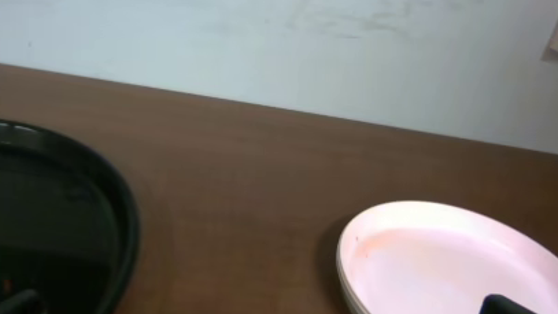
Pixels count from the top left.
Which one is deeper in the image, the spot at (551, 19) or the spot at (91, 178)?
spot at (551, 19)
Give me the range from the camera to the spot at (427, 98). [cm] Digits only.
62.3
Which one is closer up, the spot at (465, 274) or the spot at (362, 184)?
spot at (465, 274)
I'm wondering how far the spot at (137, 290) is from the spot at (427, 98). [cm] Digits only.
46.8
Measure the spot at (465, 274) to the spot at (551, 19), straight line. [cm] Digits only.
37.7
